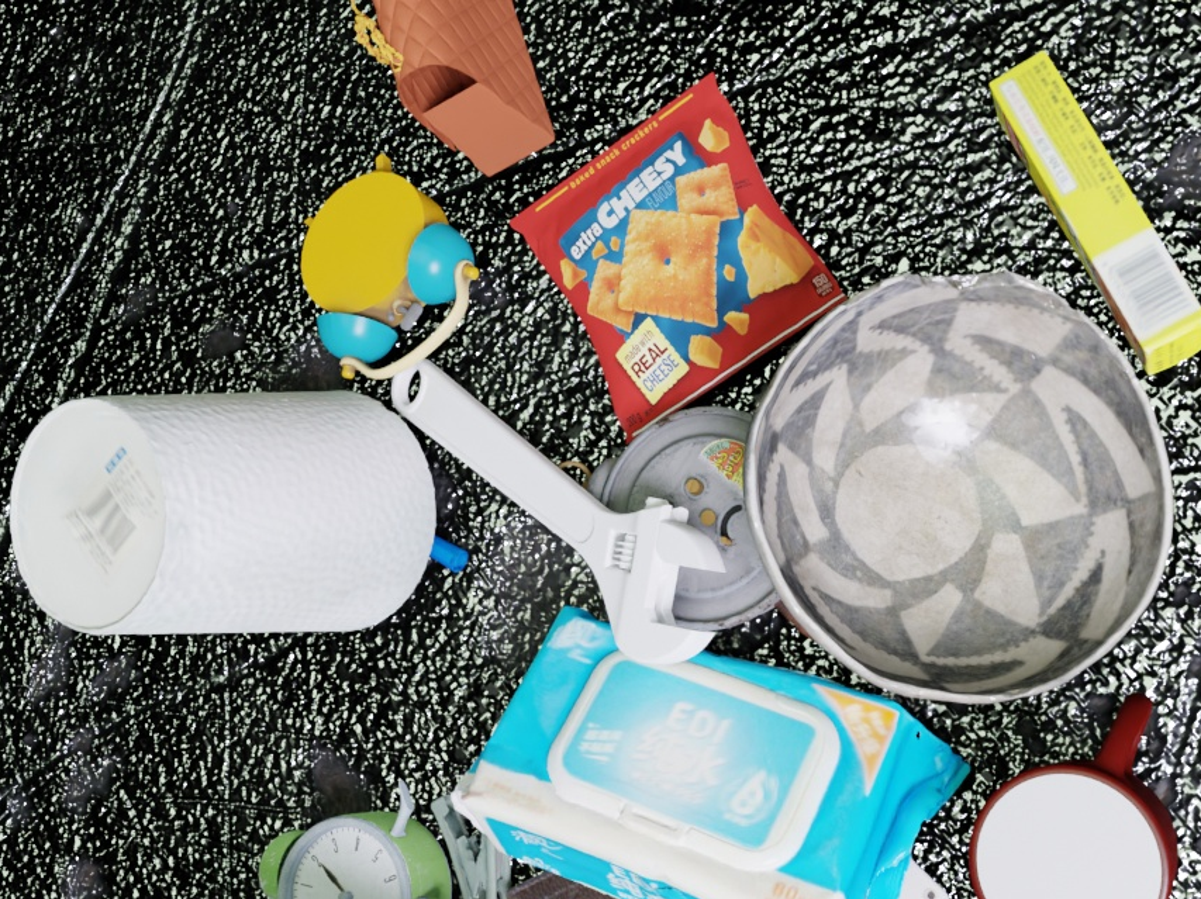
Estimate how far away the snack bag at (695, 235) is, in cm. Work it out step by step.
Endpoints: (604, 150), (738, 371)
True size ≈ 13.0 cm
Size in pixels = sqrt((738 - 604)^2 + (371 - 150)^2) = 258 px
Focal length ≈ 1290 px
Distance from the camera = focal length * true size / size in pixels = 1290 * 13.0 / 258 = 65.0 cm
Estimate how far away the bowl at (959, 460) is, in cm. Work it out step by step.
Endpoints: (965, 275), (962, 702)
True size ≈ 18.3 cm
Size in pixels = sqrt((965 - 962)^2 + (702 - 275)^2) = 427 px
Distance from the camera = focal length * true size / size in pixels = 1290 * 18.3 / 427 = 55.3 cm
